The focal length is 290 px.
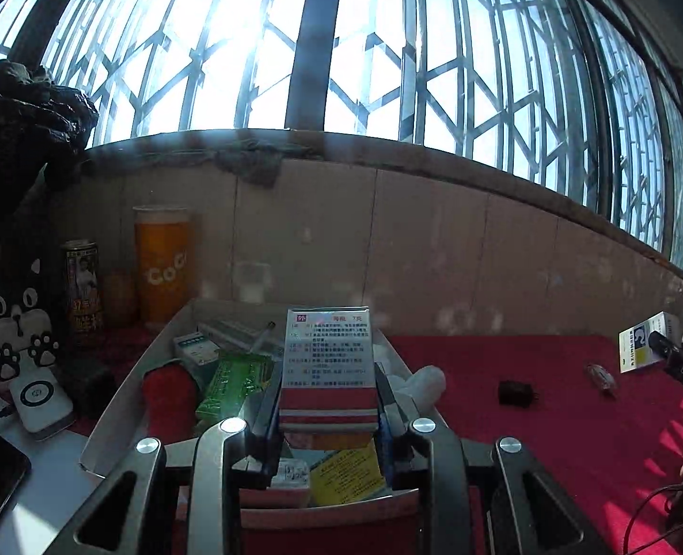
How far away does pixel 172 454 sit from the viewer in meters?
0.06

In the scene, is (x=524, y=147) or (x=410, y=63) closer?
(x=410, y=63)

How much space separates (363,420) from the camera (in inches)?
3.25

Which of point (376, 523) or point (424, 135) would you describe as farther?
point (424, 135)

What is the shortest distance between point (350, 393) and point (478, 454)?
0.147 ft

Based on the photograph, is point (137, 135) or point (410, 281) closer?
point (410, 281)

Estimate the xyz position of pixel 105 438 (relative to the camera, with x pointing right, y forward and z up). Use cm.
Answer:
(-15.8, 12.6, -10.6)

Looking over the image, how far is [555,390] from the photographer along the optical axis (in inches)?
11.75

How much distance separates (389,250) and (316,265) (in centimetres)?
10.9

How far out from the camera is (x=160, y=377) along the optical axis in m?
0.19

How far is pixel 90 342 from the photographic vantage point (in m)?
0.25

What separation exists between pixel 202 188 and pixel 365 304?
0.966 feet

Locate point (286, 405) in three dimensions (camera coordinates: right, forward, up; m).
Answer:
(-0.017, 0.084, -0.040)

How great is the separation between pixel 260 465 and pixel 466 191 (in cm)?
46.1

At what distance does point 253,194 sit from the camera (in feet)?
1.25

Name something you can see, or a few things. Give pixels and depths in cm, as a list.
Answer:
- can (83, 289): 24.1 cm
- yellow leaflet (345, 470): 14.2 cm
- green box (232, 379): 21.1 cm
- red roll (170, 394): 18.0 cm
- open tray (112, 408): 14.7 cm
- orange cup (160, 266): 31.7 cm

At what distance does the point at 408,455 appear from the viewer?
2.65 inches

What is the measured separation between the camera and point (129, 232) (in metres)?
0.36
